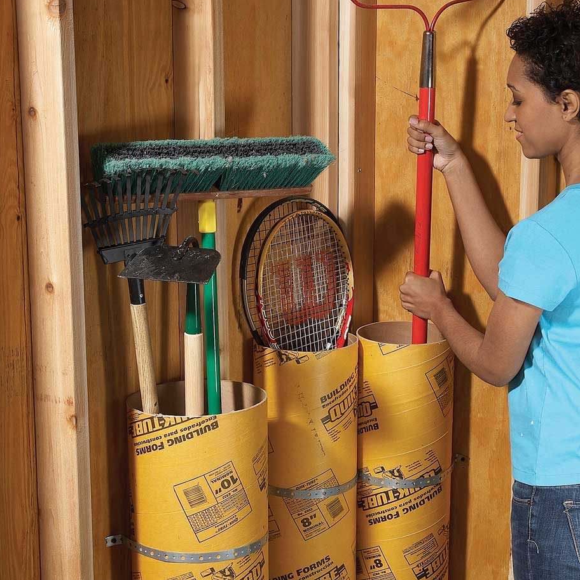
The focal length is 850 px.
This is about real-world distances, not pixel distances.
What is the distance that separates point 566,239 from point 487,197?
0.58m

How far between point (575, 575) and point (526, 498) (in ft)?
0.43

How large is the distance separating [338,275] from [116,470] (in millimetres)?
592

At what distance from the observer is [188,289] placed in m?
1.30

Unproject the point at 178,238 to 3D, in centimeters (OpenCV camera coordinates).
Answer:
(-19, -9, 147)

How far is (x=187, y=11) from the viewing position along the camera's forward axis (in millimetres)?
1435

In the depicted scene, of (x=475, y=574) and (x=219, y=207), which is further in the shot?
(x=475, y=574)

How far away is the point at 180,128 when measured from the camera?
1.46 meters

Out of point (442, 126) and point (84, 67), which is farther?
point (442, 126)

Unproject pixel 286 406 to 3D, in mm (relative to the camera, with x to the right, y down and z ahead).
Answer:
(-6, 213, 1559)

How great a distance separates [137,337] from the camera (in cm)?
127

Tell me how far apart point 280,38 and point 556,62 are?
2.06 ft

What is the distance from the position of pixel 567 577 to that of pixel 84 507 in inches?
28.8

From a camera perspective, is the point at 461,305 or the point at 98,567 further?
the point at 461,305

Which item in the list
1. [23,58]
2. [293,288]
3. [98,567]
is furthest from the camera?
[293,288]

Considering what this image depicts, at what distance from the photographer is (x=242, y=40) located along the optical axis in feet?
5.23

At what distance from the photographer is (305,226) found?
1.66 metres

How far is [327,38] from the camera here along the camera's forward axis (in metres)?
1.74

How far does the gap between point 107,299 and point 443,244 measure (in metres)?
0.76

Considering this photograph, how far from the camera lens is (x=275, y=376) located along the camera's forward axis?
1564mm

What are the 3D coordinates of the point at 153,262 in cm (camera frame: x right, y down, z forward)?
(-19, -4, 122)

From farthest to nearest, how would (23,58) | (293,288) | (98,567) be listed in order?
(293,288) > (98,567) > (23,58)

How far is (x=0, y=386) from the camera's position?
124 centimetres
